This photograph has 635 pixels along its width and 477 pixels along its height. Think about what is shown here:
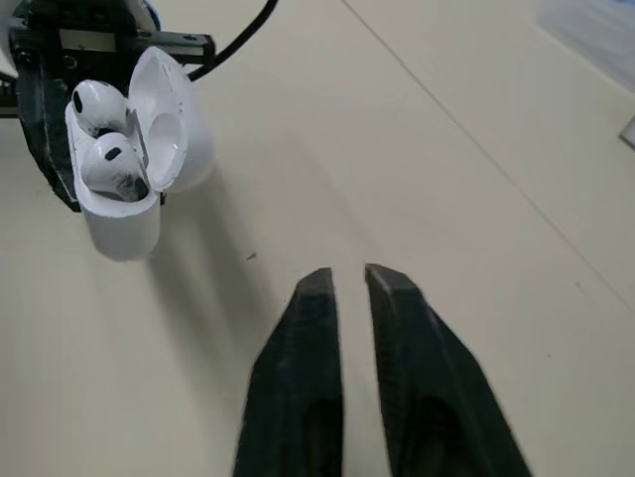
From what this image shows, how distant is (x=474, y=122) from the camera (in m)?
0.38

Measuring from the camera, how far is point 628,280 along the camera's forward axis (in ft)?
0.96

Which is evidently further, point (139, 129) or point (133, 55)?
point (133, 55)

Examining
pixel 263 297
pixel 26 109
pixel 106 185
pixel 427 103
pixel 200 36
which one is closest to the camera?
pixel 106 185

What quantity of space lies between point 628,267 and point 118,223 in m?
0.36

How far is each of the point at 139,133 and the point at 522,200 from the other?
311 mm

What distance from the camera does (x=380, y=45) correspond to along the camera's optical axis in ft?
1.42

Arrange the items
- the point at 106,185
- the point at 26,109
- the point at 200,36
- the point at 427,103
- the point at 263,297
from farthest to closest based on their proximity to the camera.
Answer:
the point at 427,103
the point at 263,297
the point at 200,36
the point at 26,109
the point at 106,185

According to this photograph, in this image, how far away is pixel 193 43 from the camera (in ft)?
0.58

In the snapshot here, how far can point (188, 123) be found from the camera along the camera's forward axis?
9.7 cm

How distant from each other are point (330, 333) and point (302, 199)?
22.5 cm

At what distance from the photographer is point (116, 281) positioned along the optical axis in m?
0.23

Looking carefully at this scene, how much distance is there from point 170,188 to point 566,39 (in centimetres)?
57.4

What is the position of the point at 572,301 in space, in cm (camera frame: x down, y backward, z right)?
(4.3, -27.4, 18.4)

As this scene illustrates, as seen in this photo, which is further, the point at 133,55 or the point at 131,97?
the point at 133,55

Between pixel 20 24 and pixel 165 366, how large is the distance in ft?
0.55

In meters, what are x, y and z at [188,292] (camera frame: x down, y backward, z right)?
(0.031, -0.237, -0.080)

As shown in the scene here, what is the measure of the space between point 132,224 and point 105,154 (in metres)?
0.02

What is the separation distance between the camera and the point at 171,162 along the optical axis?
99 millimetres

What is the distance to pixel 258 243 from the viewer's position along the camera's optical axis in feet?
0.86

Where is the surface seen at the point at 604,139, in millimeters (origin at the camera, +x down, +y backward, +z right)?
(-106, -392, 296)

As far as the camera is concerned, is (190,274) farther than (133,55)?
Yes

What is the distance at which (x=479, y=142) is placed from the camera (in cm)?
36.1
